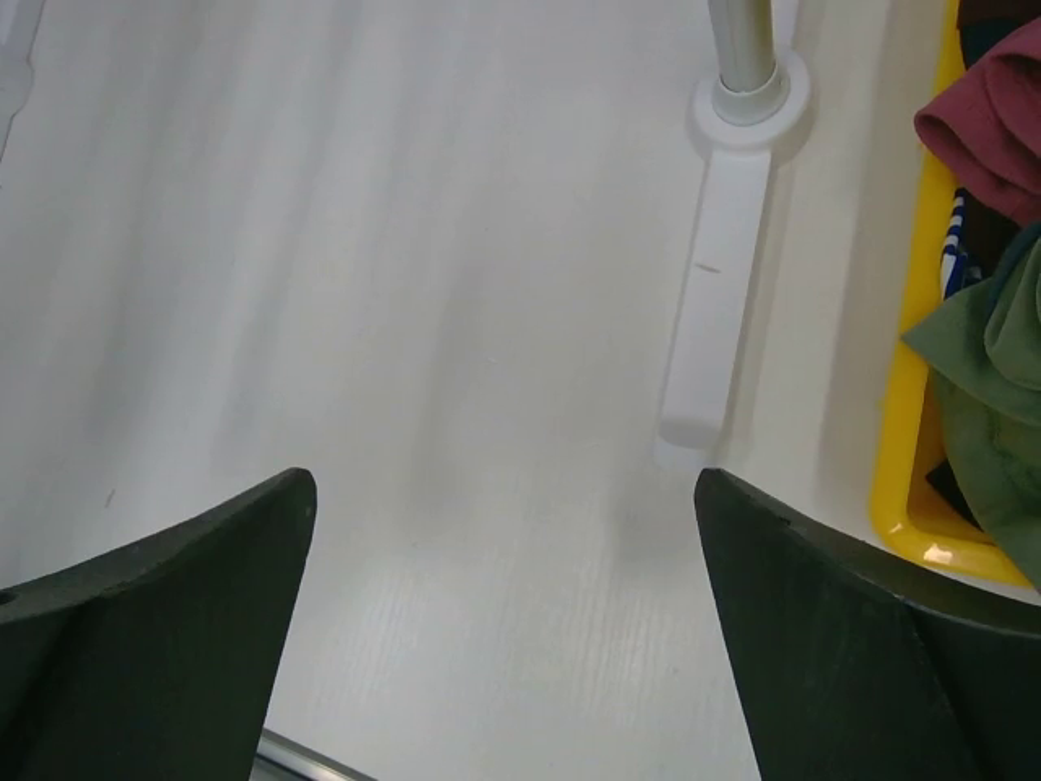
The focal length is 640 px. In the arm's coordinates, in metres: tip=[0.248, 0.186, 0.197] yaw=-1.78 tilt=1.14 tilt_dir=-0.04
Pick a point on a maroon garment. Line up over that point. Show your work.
Maroon garment: at (981, 126)
Where the gripper would land: (635, 517)
Gap right in the image ≈ 0.139 m
Gap up in the image ≈ 0.126 m
Image right, in the arm's axes = (cos(yaw), sin(yaw)) = (cos(-1.78), sin(-1.78)) = (-0.208, -0.978)
Image up, in the arm's axes = (-sin(yaw), cos(yaw)) = (0.978, -0.208)
Move = gap right * image right + gap up * image up = 0.139 * (-0.208, -0.978) + 0.126 * (0.978, -0.208) = (0.094, -0.162) m
Target = tip + move = (0.248, 0.186) + (0.094, -0.162) = (0.342, 0.024) m
Length of the move = sqrt(0.094^2 + (-0.162)^2) = 0.187 m
Lined up to begin with (within 0.02 m)? 0.187 >= 0.02, so no
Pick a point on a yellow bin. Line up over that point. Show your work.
Yellow bin: at (913, 519)
Where the gripper would land: (635, 517)
Gap right in the image ≈ 0.110 m
Gap up in the image ≈ -0.005 m
Image right, in the arm's axes = (cos(yaw), sin(yaw)) = (cos(-1.78), sin(-1.78)) = (-0.208, -0.978)
Image up, in the arm's axes = (-sin(yaw), cos(yaw)) = (0.978, -0.208)
Move = gap right * image right + gap up * image up = 0.110 * (-0.208, -0.978) + (-0.005) * (0.978, -0.208) = (-0.028, -0.107) m
Target = tip + move = (0.248, 0.186) + (-0.028, -0.107) = (0.220, 0.079) m
Length of the move = sqrt((-0.028)^2 + (-0.107)^2) = 0.111 m
Lined up to begin with (within 0.02 m)? 0.111 >= 0.02, so no
